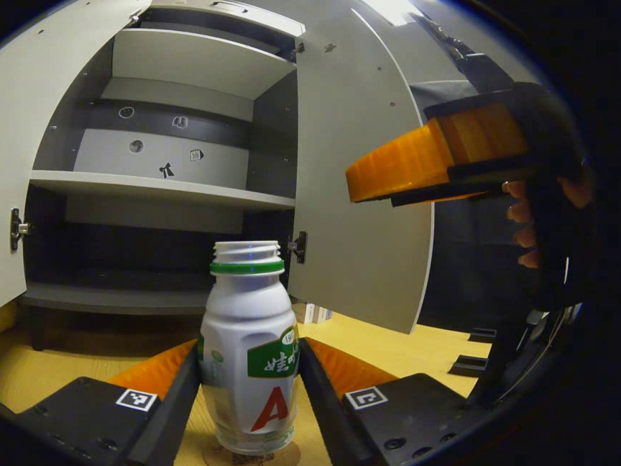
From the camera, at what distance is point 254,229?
56.5 cm

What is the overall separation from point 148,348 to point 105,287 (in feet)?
0.54

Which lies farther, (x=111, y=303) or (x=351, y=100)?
(x=351, y=100)

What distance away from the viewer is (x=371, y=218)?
1.033 ft

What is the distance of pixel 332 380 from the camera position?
89 millimetres

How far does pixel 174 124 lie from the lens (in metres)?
0.49

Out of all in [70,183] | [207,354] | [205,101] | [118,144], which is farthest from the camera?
[205,101]

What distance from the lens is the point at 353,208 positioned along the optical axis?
338 mm

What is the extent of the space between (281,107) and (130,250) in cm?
57.9

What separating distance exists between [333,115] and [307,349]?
0.41 metres

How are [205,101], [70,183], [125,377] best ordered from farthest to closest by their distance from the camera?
[205,101] → [70,183] → [125,377]

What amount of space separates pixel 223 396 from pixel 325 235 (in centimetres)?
31.0

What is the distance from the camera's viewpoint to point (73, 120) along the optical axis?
222 mm

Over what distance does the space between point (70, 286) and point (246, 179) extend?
0.56 meters

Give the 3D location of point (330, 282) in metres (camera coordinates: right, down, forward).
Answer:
(0.034, 0.088, 0.359)

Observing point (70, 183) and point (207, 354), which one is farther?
point (70, 183)

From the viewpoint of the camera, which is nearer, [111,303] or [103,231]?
[111,303]

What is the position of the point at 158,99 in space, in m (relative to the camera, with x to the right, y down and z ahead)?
(-0.402, -0.451, 0.448)

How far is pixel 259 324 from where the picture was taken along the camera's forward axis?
96 mm

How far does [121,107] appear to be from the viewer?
0.38m

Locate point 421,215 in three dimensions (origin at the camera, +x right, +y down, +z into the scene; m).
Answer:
(0.138, -0.023, 0.260)

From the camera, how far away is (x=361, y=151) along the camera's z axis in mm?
329

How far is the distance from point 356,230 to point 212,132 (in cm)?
53.0
